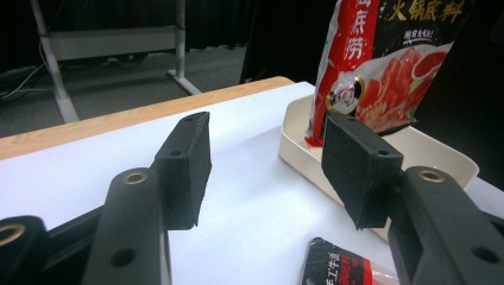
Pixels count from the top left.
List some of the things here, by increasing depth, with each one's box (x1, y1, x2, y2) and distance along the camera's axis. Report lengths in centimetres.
red hotpot seasoning bag: [305, 0, 473, 147]; 23.5 cm
black red food packet: [302, 238, 399, 285]; 27.9 cm
white plastic tray: [279, 96, 479, 240]; 37.6 cm
grey metal stand: [31, 0, 201, 124]; 144.2 cm

